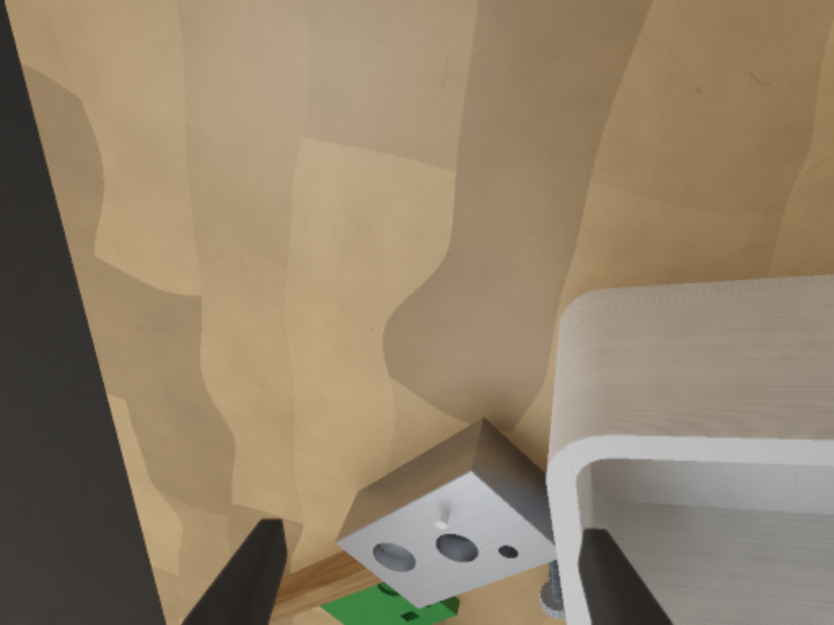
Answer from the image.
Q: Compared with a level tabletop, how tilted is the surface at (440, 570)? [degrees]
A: approximately 0°
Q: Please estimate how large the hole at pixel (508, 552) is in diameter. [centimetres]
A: approximately 1.0 cm
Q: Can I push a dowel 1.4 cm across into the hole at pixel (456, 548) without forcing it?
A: yes
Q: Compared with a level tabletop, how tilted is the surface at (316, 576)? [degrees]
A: approximately 90°
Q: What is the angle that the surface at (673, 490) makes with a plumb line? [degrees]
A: approximately 90°
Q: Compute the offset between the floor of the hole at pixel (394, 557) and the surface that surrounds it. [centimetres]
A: approximately 0.8 cm
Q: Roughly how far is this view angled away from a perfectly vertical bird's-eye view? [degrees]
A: approximately 35°
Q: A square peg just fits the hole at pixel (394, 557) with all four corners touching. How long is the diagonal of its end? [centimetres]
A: approximately 2.4 cm
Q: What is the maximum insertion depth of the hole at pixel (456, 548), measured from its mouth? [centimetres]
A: approximately 1.2 cm
